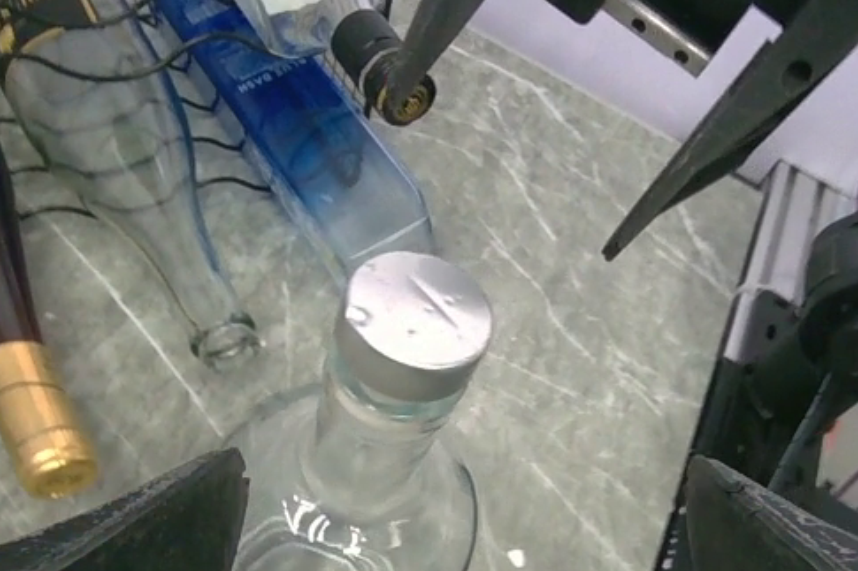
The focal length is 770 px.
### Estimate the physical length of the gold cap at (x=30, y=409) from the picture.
Roughly 6.8 centimeters.

